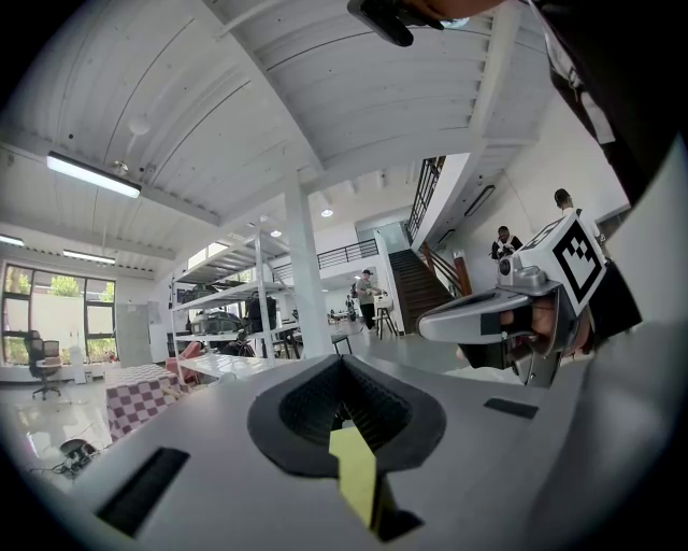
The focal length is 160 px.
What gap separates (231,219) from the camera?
216.3cm

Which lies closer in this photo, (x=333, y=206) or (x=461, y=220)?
(x=461, y=220)

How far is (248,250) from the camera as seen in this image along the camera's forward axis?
1.54 metres

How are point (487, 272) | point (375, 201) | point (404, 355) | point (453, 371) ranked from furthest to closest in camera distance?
point (375, 201), point (487, 272), point (404, 355), point (453, 371)

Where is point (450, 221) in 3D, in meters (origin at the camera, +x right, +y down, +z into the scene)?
(3.205, -1.607, 4.140)

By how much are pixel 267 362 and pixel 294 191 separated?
2.11 metres

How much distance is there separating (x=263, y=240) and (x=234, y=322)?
1057 mm

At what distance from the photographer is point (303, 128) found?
4.115ft

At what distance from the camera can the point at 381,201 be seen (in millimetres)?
6154

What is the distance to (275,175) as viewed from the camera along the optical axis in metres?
1.88

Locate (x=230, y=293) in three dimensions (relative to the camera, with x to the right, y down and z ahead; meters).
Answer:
(-1.036, 0.165, 1.328)

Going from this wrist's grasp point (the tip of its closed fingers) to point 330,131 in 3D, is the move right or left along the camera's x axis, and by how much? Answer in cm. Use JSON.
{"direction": "left", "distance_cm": 13.6}

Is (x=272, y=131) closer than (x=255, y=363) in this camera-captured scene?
Yes

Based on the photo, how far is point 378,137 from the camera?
5.161 feet

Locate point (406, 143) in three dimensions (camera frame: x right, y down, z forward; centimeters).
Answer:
(78.8, -161.4, 158.5)

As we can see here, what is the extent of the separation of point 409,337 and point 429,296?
1709 mm

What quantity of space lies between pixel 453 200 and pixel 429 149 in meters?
1.68

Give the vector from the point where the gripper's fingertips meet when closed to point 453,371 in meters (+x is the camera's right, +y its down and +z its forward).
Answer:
(1.058, 0.876, 1.139)

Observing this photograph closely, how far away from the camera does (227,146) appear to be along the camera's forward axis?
1.24m

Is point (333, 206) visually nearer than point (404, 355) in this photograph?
No

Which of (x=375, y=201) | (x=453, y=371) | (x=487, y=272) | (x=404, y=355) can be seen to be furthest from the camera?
(x=375, y=201)

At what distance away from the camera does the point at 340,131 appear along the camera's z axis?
4.718 feet

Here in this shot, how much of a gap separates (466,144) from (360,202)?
5.05 m

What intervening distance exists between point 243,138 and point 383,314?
3.88m

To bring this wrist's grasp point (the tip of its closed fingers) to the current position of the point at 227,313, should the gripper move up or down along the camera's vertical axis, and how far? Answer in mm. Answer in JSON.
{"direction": "down", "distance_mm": 398}

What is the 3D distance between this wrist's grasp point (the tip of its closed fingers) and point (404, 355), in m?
2.50

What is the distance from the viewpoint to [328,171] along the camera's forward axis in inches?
69.86
